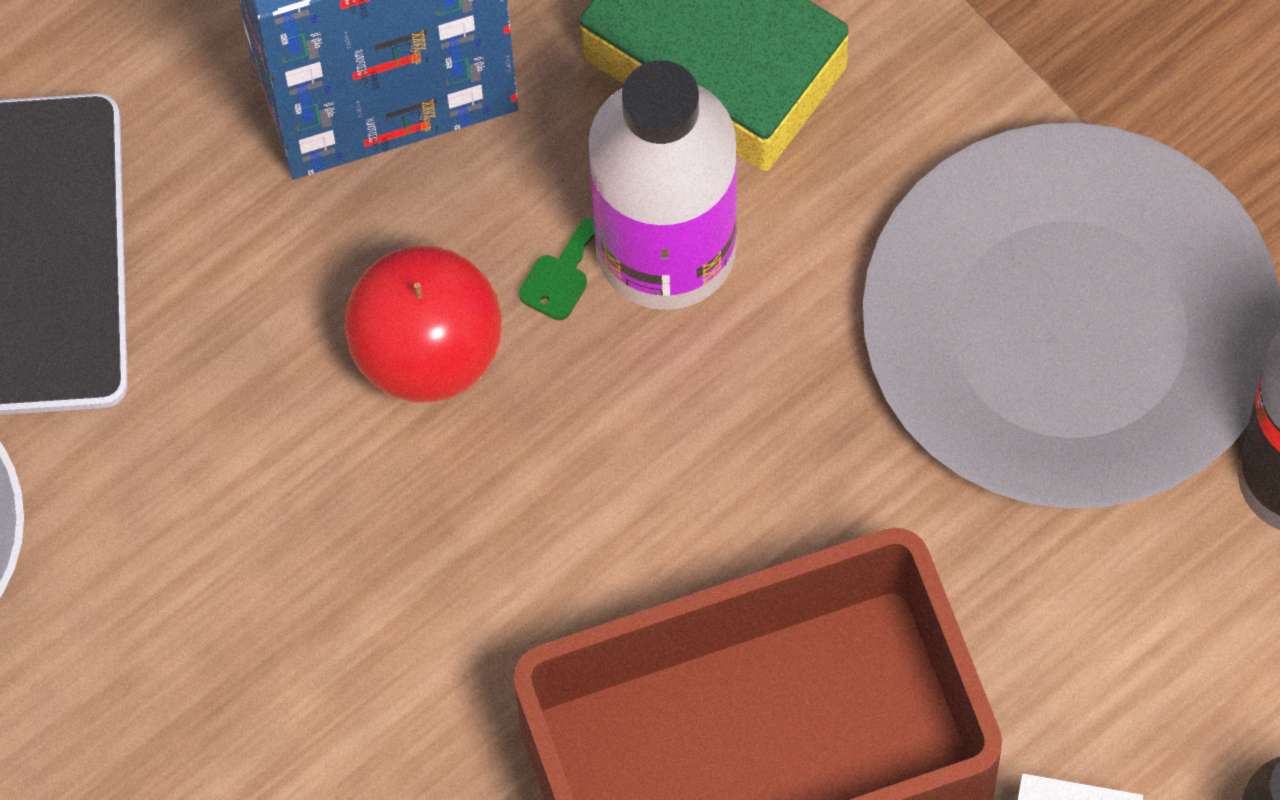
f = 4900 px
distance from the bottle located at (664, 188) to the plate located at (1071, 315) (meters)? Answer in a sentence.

The plate located at (1071, 315) lies at a distance from the bottle located at (664, 188) of about 0.20 m.

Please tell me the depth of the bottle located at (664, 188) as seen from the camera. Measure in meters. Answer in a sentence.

The estimated depth of the bottle located at (664, 188) from the camera is 1.93 m.

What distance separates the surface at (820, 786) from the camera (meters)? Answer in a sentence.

The surface at (820, 786) has a depth from the camera of 1.95 m.

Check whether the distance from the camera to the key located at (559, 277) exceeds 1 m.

Yes

